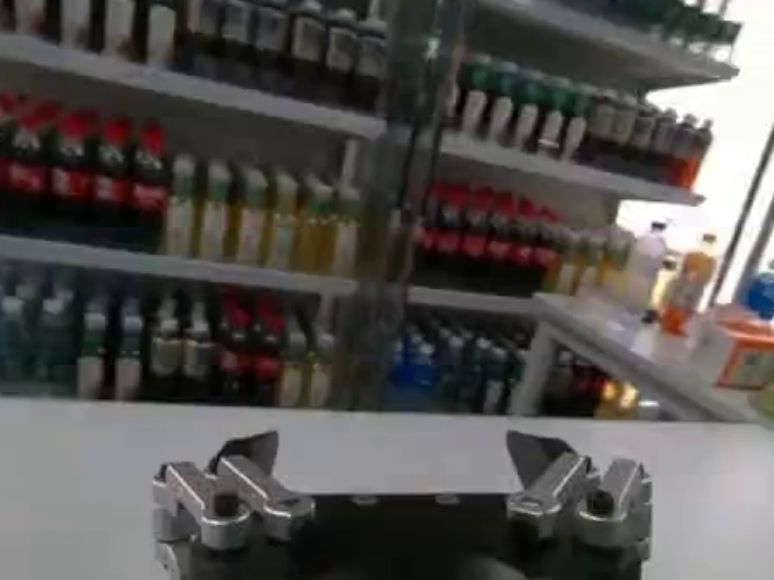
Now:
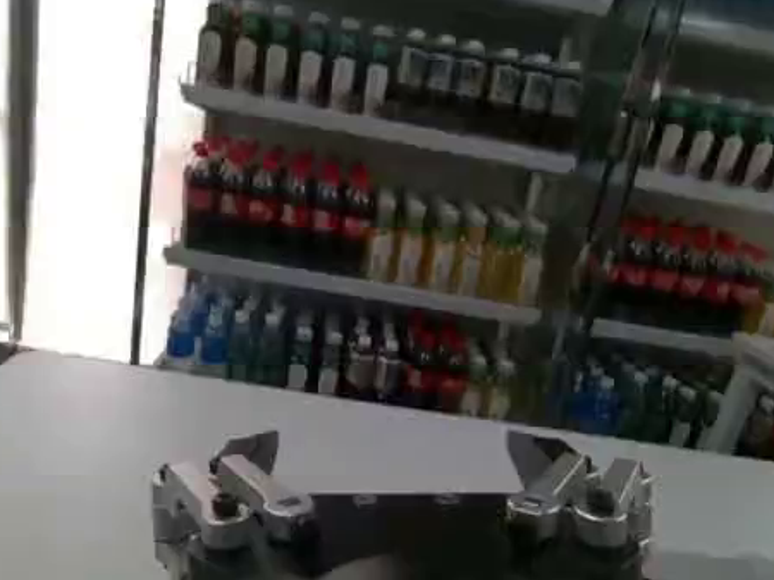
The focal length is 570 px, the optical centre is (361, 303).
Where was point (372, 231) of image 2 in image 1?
[168, 200]
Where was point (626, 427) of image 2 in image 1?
[445, 390]
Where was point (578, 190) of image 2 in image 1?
[388, 155]
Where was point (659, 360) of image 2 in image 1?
[472, 323]
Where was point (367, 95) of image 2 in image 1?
[151, 42]
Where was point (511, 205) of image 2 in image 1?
[322, 172]
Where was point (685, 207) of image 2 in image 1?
[487, 173]
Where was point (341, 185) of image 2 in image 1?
[129, 147]
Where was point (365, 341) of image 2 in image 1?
[170, 325]
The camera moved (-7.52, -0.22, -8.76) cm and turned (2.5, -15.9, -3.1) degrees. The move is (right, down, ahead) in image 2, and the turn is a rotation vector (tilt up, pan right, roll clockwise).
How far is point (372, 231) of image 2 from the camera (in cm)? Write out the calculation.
In image 1: (168, 200)
Lens distortion: small
Without the rotation = (168, 200) rotated by (-2.5, 15.9, 3.1) degrees = (338, 225)
Disparity in x = 338 - 372 = -34 px
Pixels from centre = 338 - 361 = -23 px
Depth = (focal length · move right - pixels from centre · move ahead) / disparity = (570 · (-7.52) - (-23) · (-8.76)) / (-34) = (-4286.4 - 201.48) / (-34) = -4487.88 / (-34) = 132.0 cm
